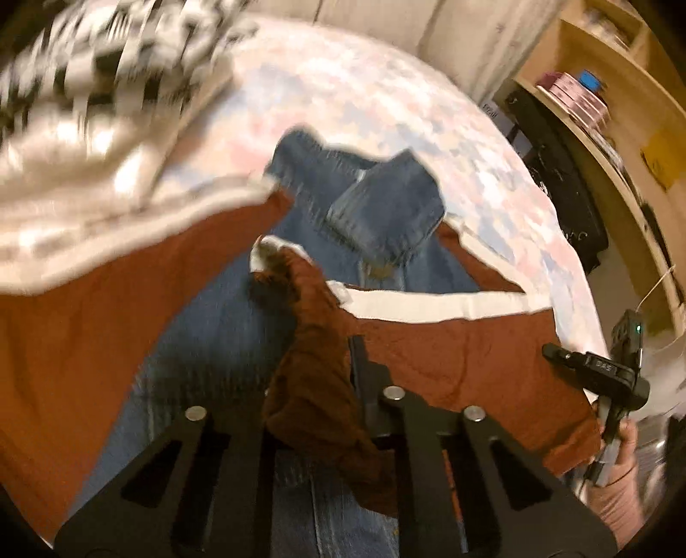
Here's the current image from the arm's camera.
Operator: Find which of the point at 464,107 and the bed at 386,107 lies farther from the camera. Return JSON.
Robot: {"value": "point at 464,107"}
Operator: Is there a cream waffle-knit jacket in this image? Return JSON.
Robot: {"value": false}
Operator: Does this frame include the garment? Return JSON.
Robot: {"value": true}
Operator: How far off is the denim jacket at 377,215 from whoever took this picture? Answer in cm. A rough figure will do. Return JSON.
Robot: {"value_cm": 22}
